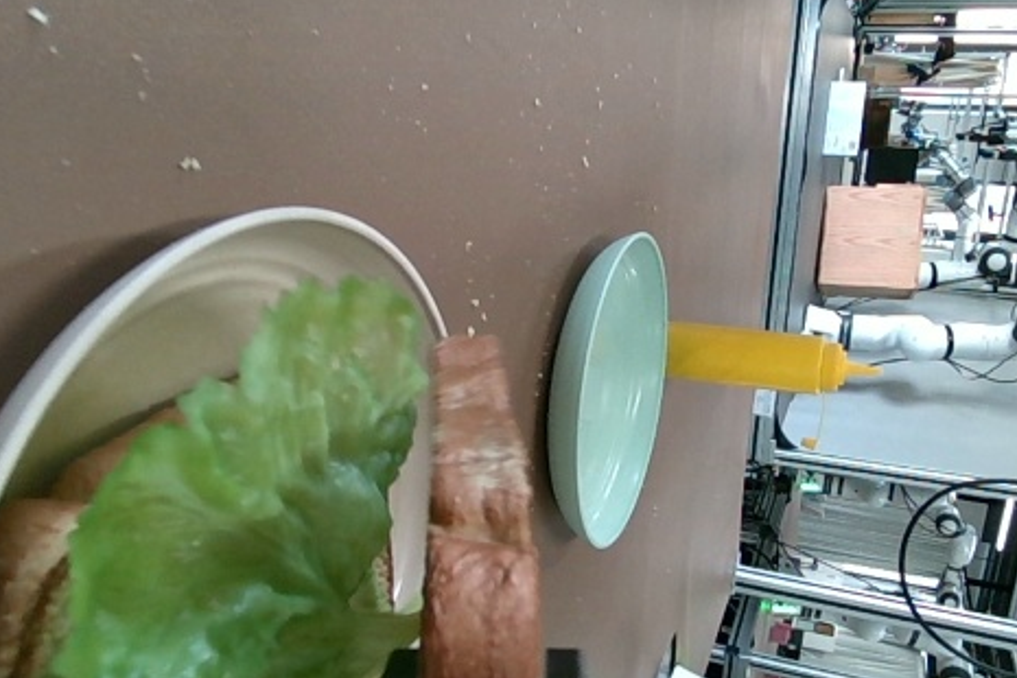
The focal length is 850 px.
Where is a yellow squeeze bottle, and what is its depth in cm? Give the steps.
Position in the image: (705, 351)
Endpoints: (770, 387), (776, 333)
Apparent size = sqrt((776 - 770)^2 + (387 - 333)^2) = 54 px
Actual size ≈ 4.4 cm
Distance from the camera = focal length * actual size / apparent size = 850 * 4.4 / 54 = 69.3 cm
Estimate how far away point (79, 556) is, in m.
0.148
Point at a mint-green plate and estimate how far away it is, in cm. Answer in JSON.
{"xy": [609, 366], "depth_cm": 56.4}
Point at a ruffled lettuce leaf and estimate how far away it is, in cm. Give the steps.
Position in the image: (224, 617)
Endpoints: (83, 516), (386, 542)
Apparent size = sqrt((386 - 83)^2 + (542 - 516)^2) = 304 px
Actual size ≈ 5.8 cm
Distance from the camera = focal length * actual size / apparent size = 850 * 5.8 / 304 = 16.2 cm
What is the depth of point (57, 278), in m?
0.179
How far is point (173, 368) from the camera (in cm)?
20.5
